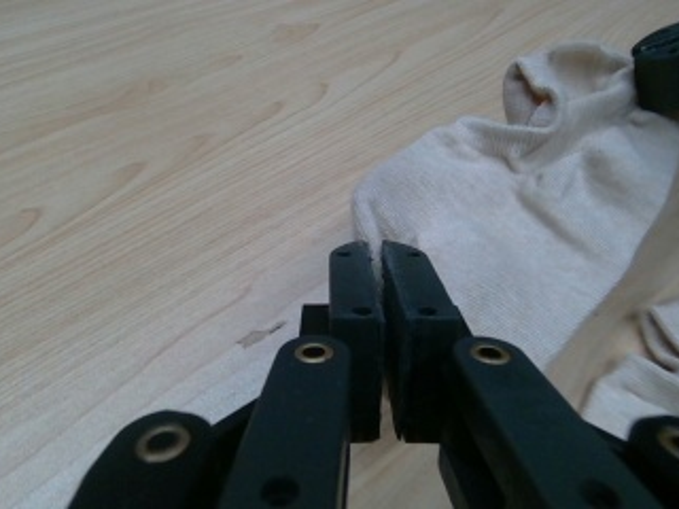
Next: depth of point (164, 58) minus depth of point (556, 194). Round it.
Approximately 15 cm.
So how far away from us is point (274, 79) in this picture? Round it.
About 28 cm from the camera.
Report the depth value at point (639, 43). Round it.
17 cm from the camera.
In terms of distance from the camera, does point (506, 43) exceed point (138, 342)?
yes
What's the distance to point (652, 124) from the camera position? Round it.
The depth is 17 cm.
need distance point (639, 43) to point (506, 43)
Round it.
Just about 17 cm.
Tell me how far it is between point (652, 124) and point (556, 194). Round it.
Somewhere around 6 cm.
